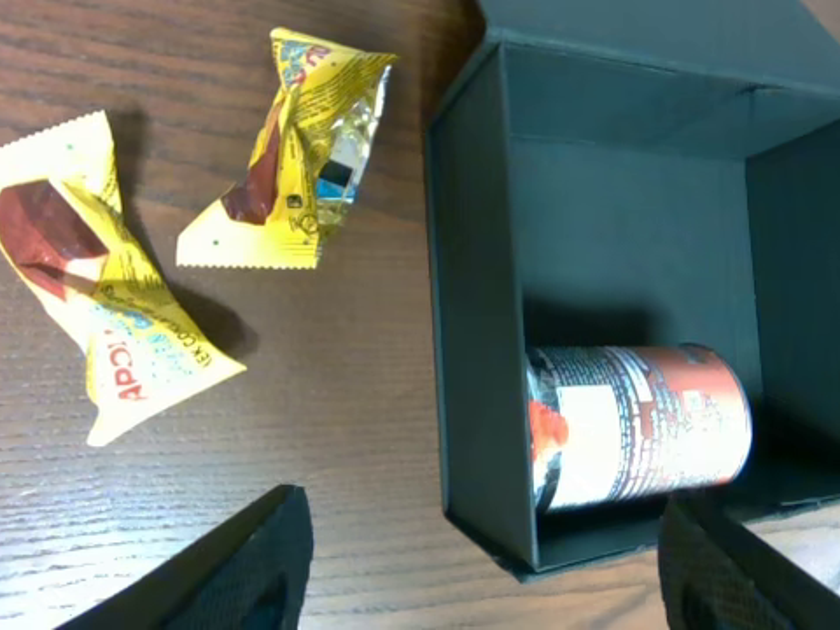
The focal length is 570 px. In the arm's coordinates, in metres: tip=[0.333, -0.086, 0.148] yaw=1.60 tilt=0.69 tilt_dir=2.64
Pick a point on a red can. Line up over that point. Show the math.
Red can: at (639, 426)
Spot straight below the gripper: (333, 438)
Gap right in the image ≈ 0.101 m
Gap up in the image ≈ 0.008 m
Image right, in the arm's axes = (cos(yaw), sin(yaw)) = (cos(1.60), sin(1.60)) = (-0.029, 1.000)
Image up, in the arm's axes = (-sin(yaw), cos(yaw)) = (-1.000, -0.029)
Move = gap right × image right + gap up × image up = 0.101 × (-0.029, 1.000) + 0.008 × (-1.000, -0.029) = (-0.011, 0.101) m
Goal = tip + move = (0.333, -0.086) + (-0.011, 0.101) = (0.322, 0.015) m
Distance to move = √((-0.011)² + 0.101²) = 0.102 m
Already lined up (within 0.02 m)? 0.102 ≥ 0.02, so no
